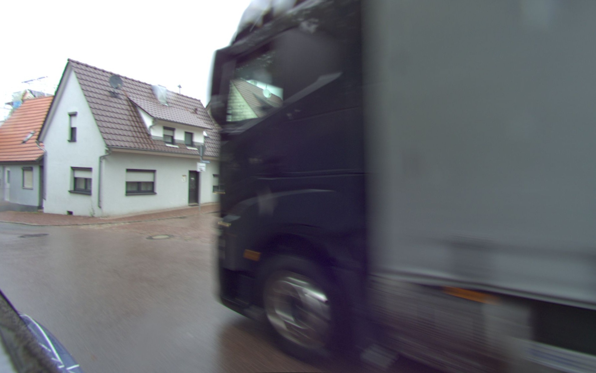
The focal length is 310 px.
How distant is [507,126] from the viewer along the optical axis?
5.07ft

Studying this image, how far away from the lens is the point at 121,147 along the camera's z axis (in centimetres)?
1374

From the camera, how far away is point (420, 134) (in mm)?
1905

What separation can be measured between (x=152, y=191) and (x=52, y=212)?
5.11 metres

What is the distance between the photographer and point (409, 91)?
1.92 m

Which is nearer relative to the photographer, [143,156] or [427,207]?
[427,207]

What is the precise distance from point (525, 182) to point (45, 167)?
20173 millimetres

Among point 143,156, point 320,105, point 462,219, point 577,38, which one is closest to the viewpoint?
point 577,38

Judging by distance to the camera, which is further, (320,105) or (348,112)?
(320,105)

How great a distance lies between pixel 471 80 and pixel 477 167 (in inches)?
17.6

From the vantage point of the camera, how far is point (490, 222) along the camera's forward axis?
1.58 meters

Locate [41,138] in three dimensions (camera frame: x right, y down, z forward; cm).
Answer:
(-1310, -235, 1610)

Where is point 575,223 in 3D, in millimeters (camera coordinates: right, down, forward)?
(1232, 163, 1350)

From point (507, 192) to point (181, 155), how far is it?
56.3 ft

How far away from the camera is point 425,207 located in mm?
1835

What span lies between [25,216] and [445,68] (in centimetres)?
2042

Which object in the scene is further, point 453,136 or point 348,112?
point 348,112

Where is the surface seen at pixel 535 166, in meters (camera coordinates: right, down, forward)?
(1.15, -0.09, 1.47)

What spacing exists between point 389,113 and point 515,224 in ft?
3.06

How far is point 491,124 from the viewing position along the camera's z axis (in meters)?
1.59

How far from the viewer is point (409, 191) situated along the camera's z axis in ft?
6.14

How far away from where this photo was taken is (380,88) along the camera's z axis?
204 cm

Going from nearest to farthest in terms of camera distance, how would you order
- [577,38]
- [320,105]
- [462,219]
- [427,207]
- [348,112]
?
[577,38]
[462,219]
[427,207]
[348,112]
[320,105]
